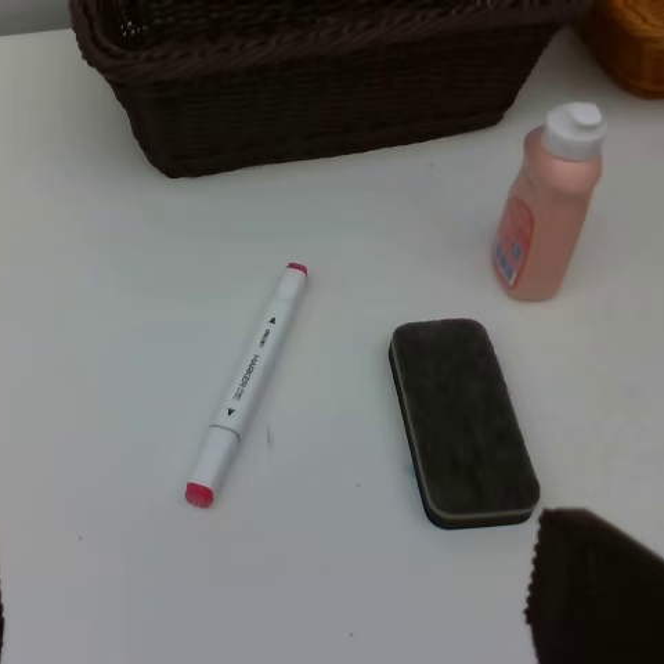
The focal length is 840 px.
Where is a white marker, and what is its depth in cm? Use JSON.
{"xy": [248, 386], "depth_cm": 44.8}
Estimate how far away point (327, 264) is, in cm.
51.1
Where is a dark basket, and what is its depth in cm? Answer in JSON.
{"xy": [328, 83], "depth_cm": 50.2}
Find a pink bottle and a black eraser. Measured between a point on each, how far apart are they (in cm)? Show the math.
Pink bottle: pixel (545, 208), depth ≈ 43.0 cm
Black eraser: pixel (462, 422), depth ≈ 42.3 cm
Offset in the image plane ≈ 11.7 cm
Depth offset = 43.0 − 42.3 = 0.7 cm
Distance = √(offset in the image plane² + depth offset²) = √(11.7² + 0.7²) = 11.7 cm
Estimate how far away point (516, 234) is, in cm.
46.1
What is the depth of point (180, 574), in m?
0.40
